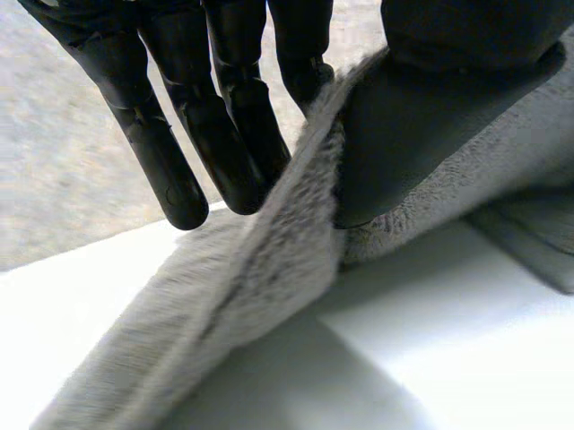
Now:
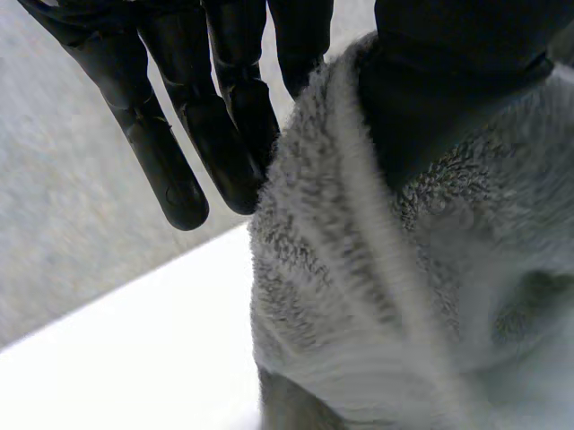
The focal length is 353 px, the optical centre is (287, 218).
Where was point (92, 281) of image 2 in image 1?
[107, 218]
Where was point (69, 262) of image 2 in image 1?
[85, 192]
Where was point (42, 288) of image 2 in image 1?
[52, 215]
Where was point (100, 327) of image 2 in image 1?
[106, 259]
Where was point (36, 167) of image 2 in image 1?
[64, 79]
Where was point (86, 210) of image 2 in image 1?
[111, 138]
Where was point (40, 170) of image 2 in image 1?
[69, 84]
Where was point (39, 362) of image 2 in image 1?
[32, 284]
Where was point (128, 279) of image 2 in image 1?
[146, 223]
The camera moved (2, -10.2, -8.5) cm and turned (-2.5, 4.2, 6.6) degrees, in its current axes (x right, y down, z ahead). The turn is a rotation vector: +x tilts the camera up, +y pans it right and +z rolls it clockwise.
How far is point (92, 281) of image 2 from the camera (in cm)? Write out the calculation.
In image 1: (107, 218)
Lens distortion: small
Without the rotation = (107, 218) rotated by (2.5, -4.2, -6.6) degrees = (74, 225)
Shift in y = 225 - 281 = -56 px
Pixels from centre = 225 - 218 = 7 px
Depth = (focal length * move down - pixels from centre * move ahead) / shift = (353 * (-10.2) - 7 * (-8.5)) / (-56) = (-3600.6 - (-59.5)) / (-56) = -3541.1 / (-56) = 63.2 cm
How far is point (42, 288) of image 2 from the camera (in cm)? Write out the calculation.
In image 1: (52, 215)
Lens distortion: small
Without the rotation = (52, 215) rotated by (2.5, -4.2, -6.6) degrees = (13, 229)
Shift in y = 229 - 288 = -59 px
Pixels from centre = 229 - 218 = 11 px
Depth = (focal length * move down - pixels from centre * move ahead) / shift = (353 * (-10.2) - 11 * (-8.5)) / (-59) = (-3600.6 - (-93.5)) / (-59) = -3507.1 / (-59) = 59.4 cm
